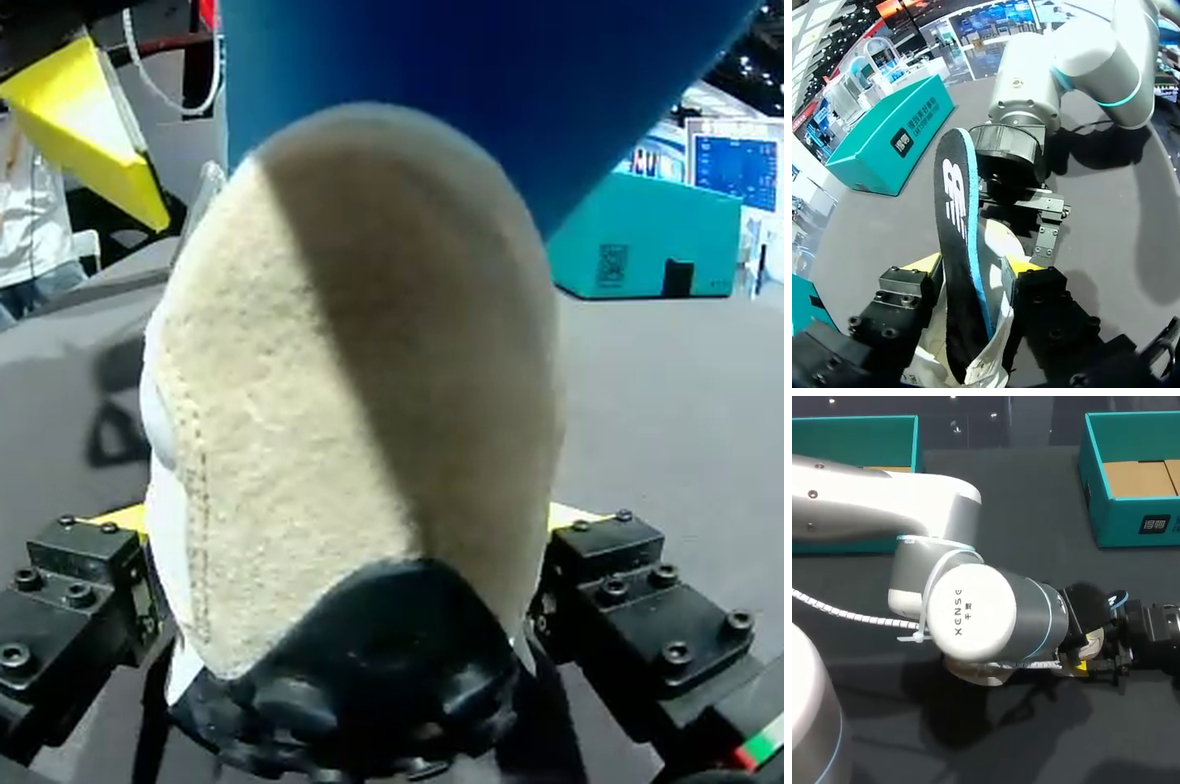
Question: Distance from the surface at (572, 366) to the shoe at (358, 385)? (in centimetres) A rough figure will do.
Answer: about 27 cm

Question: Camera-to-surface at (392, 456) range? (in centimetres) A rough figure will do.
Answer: about 5 cm

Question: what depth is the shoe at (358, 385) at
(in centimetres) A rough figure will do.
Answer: about 5 cm

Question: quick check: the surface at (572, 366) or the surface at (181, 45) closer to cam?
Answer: the surface at (572, 366)

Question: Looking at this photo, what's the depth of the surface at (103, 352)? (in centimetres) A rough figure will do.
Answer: about 28 cm

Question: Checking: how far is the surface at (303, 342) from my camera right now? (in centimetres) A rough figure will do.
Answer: about 4 cm

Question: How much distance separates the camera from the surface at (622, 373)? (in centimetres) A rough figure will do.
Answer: about 27 cm

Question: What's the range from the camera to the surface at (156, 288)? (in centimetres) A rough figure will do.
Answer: about 45 cm

